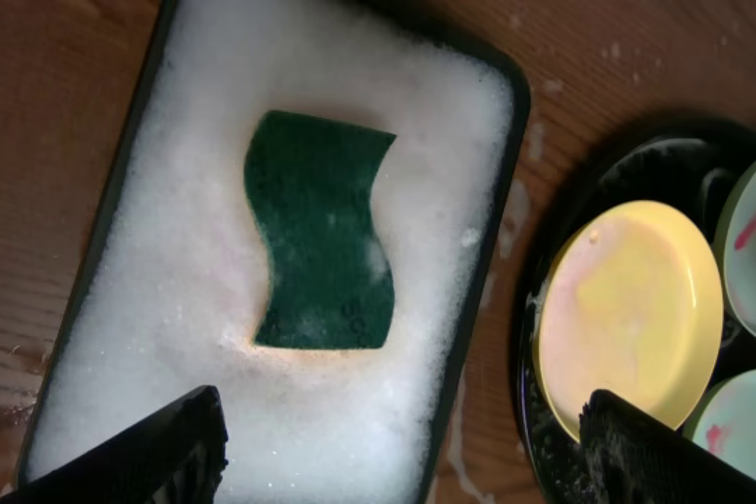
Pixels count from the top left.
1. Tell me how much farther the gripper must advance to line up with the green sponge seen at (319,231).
13.4 centimeters
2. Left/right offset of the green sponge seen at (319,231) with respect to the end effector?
Left 4.1 centimeters
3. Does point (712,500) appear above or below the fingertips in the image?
Below
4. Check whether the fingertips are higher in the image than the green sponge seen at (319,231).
No
